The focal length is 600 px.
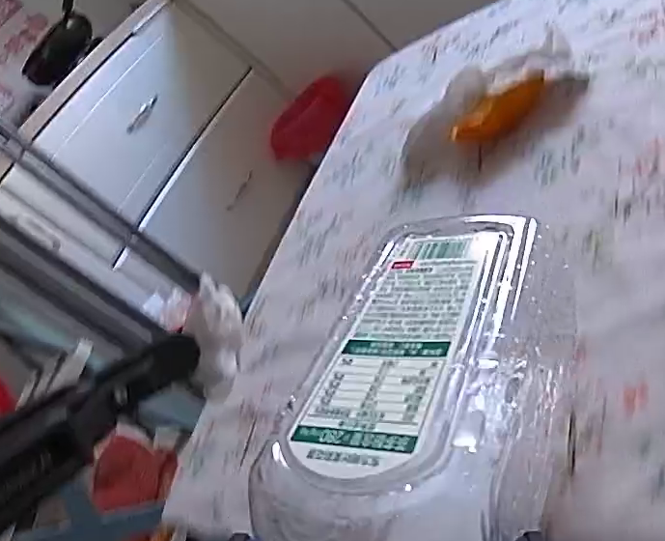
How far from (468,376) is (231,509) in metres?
0.222

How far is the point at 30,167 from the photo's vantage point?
79.1cm

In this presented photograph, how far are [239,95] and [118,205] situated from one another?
1.696ft

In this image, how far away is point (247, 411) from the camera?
0.348 m

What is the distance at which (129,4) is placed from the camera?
80.83 inches

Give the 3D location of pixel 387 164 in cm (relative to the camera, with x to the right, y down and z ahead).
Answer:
(3.9, -8.0, 43.8)

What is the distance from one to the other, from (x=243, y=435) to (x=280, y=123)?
4.667 feet

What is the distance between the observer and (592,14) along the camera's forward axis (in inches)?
14.74

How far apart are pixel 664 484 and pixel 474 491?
80 mm

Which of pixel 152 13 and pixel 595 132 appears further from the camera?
pixel 152 13

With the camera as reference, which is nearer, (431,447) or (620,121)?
(431,447)

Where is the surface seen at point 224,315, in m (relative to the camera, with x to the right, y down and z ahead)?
(-0.042, 0.016, 0.228)

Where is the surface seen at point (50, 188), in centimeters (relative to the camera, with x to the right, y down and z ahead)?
(-41.6, -13.8, 81.1)

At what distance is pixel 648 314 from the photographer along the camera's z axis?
187 mm

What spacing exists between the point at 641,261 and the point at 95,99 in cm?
141.0

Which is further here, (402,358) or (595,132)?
(595,132)

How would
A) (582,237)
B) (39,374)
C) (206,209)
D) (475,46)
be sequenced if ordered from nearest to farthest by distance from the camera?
(582,237)
(475,46)
(39,374)
(206,209)

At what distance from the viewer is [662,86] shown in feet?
0.872

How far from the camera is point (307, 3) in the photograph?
58.84 inches

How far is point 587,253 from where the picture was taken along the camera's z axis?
0.230 m

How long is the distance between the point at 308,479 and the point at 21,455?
0.089 m

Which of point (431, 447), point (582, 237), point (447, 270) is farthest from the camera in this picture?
point (582, 237)

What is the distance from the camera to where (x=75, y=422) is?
0.528ft
